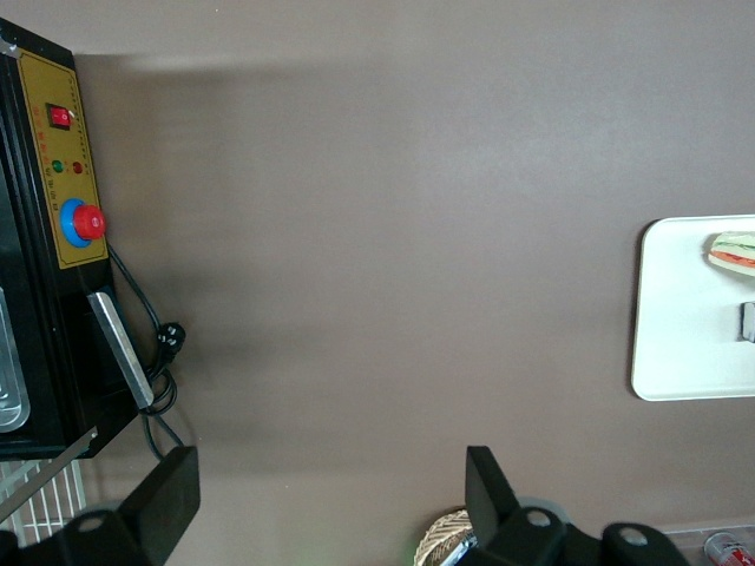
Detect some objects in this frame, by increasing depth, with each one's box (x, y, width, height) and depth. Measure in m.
- black toaster oven: [0, 19, 140, 441]; 0.462 m
- white tray: [632, 215, 123, 186]; 0.617 m
- white wire rack: [0, 460, 86, 87]; 0.631 m
- wicker basket: [414, 509, 63, 57]; 0.642 m

